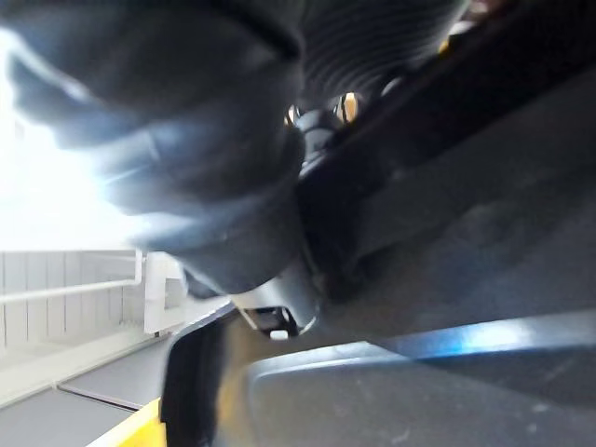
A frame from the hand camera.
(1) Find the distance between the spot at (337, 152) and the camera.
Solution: around 9.1 cm
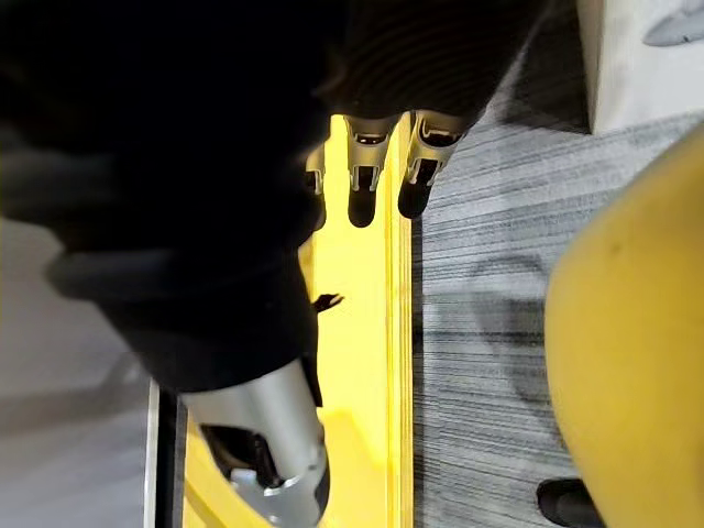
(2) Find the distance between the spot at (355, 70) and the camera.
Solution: around 6.5 cm
